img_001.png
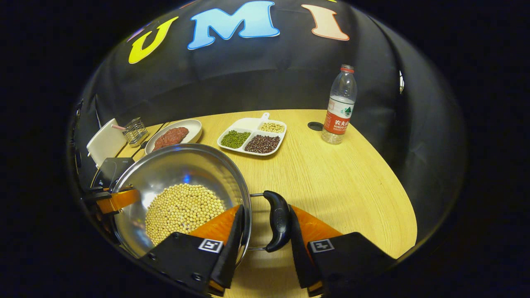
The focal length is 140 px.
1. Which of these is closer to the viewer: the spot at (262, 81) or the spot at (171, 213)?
Should be the spot at (171, 213).
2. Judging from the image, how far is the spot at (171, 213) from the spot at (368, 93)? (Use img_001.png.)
83.1 cm or so.
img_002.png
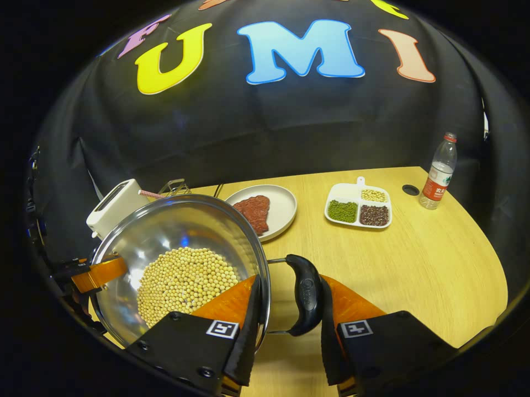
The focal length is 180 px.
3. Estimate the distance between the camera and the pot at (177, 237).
I'd say 24.3 cm.
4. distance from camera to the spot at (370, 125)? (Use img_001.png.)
That's 54.9 cm.
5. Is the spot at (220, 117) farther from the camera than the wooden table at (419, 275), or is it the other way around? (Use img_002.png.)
Probably the spot at (220, 117).
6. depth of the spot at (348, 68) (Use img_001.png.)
Estimated at 19.6 cm.
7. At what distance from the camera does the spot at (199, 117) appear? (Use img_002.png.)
Close to 51.1 cm.
